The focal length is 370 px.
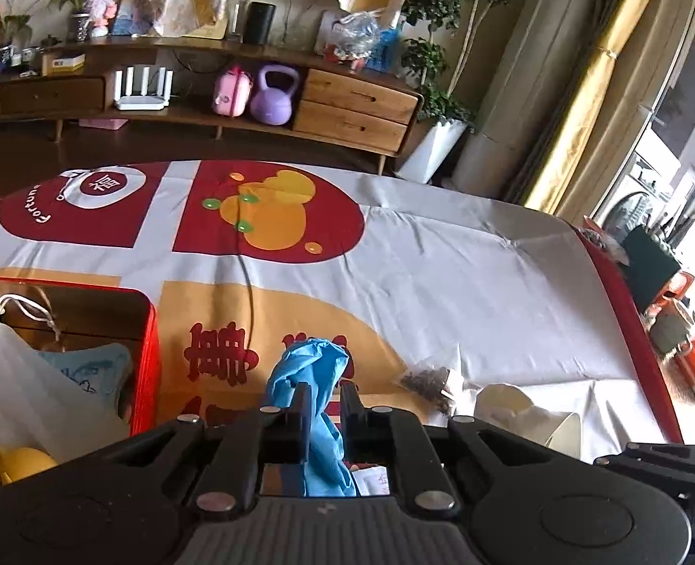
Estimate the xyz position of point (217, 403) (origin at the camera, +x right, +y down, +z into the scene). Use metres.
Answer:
(-0.086, 0.080, 0.228)

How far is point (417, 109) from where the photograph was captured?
1.56m

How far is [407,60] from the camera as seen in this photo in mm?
1581

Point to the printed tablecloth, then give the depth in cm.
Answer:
[454,279], 43.9 cm

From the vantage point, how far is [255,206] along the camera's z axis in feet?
1.37

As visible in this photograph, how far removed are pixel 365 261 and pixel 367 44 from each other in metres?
1.44

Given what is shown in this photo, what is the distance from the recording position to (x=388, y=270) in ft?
1.34

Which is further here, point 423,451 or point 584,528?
point 423,451

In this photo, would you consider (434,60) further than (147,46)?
Yes

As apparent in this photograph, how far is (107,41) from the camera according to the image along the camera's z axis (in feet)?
3.63

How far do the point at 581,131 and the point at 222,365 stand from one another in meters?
1.84

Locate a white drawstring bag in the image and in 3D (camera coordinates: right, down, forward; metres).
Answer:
[20,379], at (-0.180, 0.051, 0.142)

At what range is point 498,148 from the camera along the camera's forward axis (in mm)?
1694

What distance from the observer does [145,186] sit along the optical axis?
0.39 m

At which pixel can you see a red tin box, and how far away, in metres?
(147, 349), 0.184 metres

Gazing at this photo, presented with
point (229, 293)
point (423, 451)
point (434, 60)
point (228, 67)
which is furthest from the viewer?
point (434, 60)

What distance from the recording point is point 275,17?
1430 mm

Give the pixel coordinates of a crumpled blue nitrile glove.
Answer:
[318,394]

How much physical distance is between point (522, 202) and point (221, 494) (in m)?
1.91

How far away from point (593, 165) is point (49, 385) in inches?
80.81

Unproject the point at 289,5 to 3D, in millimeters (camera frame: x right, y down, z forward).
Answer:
(-248, -1322, 1399)
